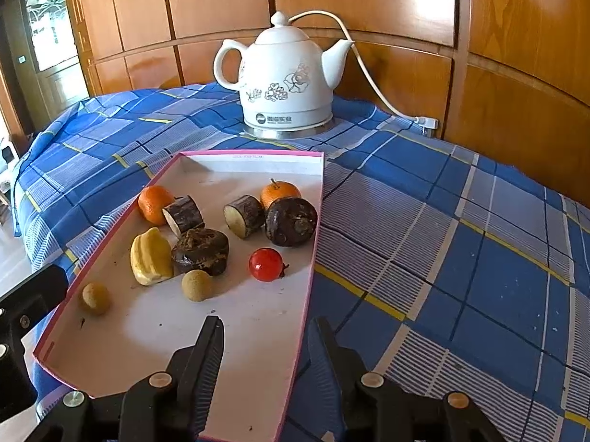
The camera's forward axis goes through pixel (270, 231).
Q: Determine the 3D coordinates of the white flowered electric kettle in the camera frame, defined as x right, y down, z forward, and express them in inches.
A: 1.1, -9.2, 14.4
